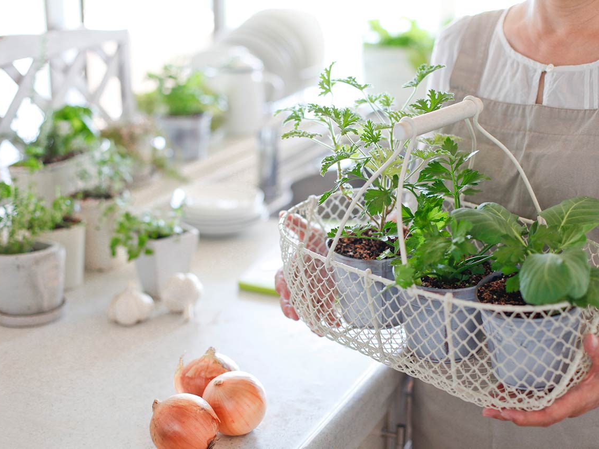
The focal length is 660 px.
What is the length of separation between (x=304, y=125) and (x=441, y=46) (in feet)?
4.58

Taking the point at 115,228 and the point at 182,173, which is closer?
the point at 115,228

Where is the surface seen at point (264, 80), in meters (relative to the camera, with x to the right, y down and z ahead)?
(-0.12, -0.49, 2.27)

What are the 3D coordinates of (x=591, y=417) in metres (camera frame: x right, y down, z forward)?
(0.39, 0.26, 0.87)

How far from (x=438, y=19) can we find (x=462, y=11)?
0.12 metres

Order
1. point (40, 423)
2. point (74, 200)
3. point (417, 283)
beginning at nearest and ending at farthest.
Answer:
point (417, 283) → point (40, 423) → point (74, 200)

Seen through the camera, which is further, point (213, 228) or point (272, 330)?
point (213, 228)

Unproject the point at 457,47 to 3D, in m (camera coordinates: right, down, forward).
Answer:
(0.22, -0.25, 0.93)

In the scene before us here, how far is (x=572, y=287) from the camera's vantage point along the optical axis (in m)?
0.55

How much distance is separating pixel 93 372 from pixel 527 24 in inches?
31.1

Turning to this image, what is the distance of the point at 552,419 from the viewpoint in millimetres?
650

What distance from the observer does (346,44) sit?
319 centimetres

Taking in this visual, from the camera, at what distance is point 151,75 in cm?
184

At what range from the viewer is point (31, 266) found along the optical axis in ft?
3.52

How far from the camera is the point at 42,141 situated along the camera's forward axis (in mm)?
1298

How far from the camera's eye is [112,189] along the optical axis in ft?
4.39

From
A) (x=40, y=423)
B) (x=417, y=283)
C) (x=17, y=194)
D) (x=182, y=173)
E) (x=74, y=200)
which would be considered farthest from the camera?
(x=182, y=173)

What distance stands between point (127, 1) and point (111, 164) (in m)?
1.13

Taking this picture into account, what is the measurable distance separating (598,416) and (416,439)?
320mm

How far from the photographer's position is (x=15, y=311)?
111 centimetres

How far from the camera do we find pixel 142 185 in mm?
1617

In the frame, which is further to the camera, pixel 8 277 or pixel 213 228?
pixel 213 228

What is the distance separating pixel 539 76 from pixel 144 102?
4.15 feet
